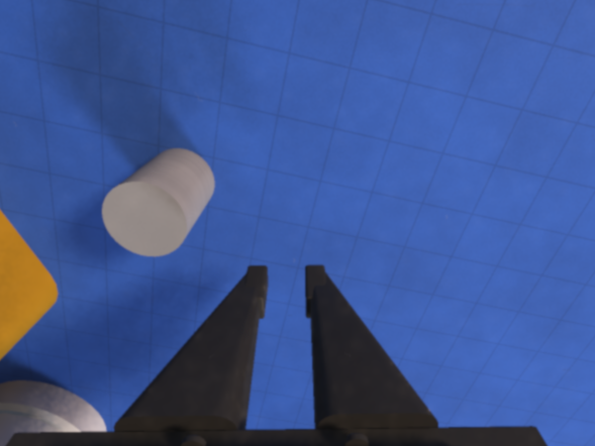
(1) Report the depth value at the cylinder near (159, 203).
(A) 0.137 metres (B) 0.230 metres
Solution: (A) 0.137 metres
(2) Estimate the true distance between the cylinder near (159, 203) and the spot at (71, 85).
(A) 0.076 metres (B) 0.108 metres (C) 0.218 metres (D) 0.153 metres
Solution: (A) 0.076 metres
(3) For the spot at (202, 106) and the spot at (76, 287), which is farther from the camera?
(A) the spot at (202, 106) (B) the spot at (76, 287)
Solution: (B) the spot at (76, 287)
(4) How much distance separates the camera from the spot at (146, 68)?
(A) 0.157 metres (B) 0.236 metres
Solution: (A) 0.157 metres
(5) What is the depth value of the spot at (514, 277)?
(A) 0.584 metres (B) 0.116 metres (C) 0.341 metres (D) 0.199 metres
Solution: (D) 0.199 metres
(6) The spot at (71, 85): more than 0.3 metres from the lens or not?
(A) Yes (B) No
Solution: (B) No
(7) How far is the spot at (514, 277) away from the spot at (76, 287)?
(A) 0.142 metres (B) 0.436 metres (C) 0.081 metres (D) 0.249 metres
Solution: (D) 0.249 metres
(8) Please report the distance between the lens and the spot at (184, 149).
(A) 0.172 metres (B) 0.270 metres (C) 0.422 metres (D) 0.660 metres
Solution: (A) 0.172 metres
